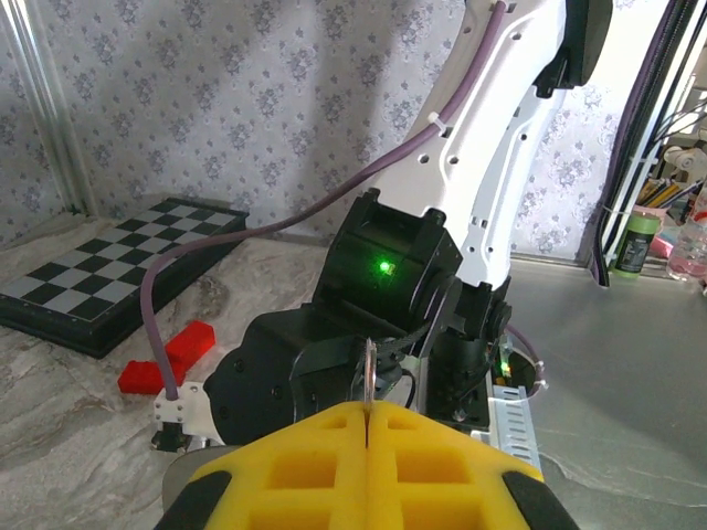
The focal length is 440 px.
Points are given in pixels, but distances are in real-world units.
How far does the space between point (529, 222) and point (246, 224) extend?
1.785 feet

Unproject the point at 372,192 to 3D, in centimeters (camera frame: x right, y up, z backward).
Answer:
(0.9, 4.8, -28.4)

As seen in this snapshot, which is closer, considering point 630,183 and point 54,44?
point 630,183

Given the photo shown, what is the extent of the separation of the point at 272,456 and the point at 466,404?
45.9cm

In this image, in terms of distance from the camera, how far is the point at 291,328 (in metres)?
0.220

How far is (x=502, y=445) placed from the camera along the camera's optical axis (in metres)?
0.458

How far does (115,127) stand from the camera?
0.816 m

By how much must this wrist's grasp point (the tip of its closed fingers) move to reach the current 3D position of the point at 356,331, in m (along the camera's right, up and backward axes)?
(-0.003, -0.003, -0.156)

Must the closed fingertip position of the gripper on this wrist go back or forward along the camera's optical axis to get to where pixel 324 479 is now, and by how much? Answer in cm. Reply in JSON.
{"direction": "back", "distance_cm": 2.2}

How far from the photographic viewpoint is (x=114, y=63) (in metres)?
0.753

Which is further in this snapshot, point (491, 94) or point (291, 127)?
point (291, 127)

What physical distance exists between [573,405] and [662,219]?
414 millimetres

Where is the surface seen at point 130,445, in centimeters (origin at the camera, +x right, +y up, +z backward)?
(-22.9, -18.1, -43.1)

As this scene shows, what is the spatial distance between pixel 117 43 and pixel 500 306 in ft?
2.481

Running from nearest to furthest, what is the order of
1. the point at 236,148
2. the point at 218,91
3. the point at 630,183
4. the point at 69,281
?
the point at 69,281, the point at 630,183, the point at 218,91, the point at 236,148

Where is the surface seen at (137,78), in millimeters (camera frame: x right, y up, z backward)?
(-393, 331, -761)

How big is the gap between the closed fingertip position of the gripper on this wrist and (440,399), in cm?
42.4

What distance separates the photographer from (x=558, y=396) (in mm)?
518

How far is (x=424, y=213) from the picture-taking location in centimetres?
26.5

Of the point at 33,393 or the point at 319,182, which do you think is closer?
the point at 33,393

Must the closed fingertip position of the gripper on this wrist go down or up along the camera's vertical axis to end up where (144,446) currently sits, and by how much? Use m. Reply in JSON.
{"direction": "down", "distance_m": 0.147}

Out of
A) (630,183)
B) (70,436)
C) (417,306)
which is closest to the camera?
(417,306)

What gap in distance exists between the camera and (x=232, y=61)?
0.719m

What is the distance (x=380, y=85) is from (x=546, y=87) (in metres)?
0.402

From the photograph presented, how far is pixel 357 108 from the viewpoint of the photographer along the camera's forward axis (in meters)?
0.727

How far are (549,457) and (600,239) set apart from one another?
43.5 centimetres

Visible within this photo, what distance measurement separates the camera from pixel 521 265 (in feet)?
2.546
